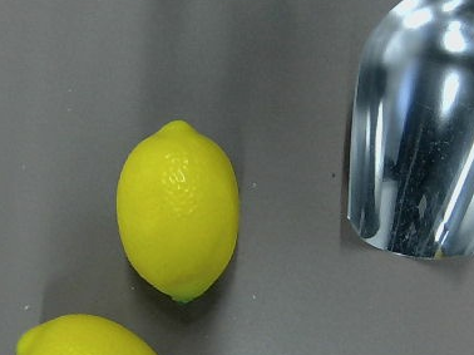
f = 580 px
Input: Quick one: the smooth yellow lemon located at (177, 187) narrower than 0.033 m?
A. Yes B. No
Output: B
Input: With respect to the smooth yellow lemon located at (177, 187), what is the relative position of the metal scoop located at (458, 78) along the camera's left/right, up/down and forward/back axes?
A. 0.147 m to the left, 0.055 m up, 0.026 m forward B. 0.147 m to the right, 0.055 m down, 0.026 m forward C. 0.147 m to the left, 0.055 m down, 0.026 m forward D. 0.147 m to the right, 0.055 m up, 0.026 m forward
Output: D
